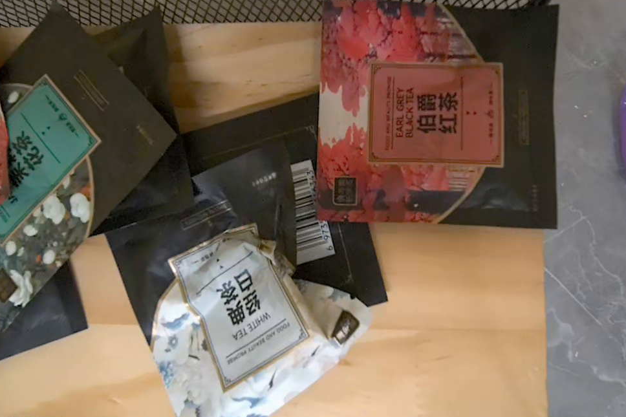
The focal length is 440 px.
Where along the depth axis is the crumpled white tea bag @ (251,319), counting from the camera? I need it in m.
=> Around 0.155 meters.
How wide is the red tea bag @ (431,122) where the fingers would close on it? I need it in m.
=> Around 0.090 meters.
